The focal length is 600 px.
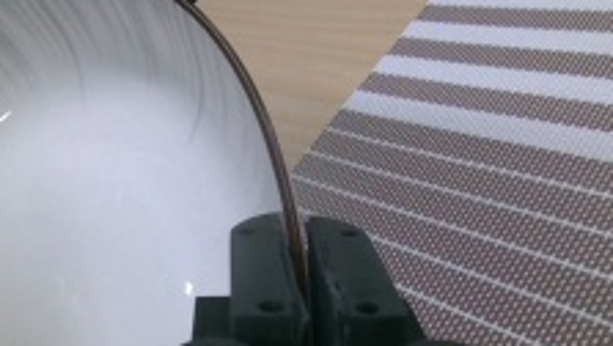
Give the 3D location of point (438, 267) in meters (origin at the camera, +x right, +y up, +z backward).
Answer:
(0.039, -0.029, -0.182)

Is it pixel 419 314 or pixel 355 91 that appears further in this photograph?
pixel 355 91

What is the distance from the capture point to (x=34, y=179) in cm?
17.6

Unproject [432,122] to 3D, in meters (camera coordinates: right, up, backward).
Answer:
(0.045, 0.018, -0.226)

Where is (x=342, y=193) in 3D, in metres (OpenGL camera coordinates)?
(0.012, -0.008, -0.218)

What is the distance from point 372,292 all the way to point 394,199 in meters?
0.127

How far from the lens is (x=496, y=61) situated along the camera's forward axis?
0.236m

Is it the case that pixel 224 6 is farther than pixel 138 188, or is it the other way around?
pixel 224 6

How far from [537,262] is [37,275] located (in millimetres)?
147

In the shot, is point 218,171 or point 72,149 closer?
point 218,171

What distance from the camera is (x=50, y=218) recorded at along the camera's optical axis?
174mm

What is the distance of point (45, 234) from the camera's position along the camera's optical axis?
17.5 centimetres

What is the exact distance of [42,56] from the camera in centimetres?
17.1

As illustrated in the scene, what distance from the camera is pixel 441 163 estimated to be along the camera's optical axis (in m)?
0.210

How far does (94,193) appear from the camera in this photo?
170 millimetres

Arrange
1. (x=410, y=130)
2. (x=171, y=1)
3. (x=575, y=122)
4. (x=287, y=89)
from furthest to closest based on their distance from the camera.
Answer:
(x=287, y=89)
(x=410, y=130)
(x=575, y=122)
(x=171, y=1)

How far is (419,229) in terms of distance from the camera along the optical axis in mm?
194

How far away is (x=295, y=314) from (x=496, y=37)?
197 mm

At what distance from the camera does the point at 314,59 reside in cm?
28.5

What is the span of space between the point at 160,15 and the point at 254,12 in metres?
0.204

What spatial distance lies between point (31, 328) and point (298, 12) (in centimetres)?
21.2

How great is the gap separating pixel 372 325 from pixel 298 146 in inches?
6.83

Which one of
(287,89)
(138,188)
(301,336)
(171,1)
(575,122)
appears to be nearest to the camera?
(301,336)
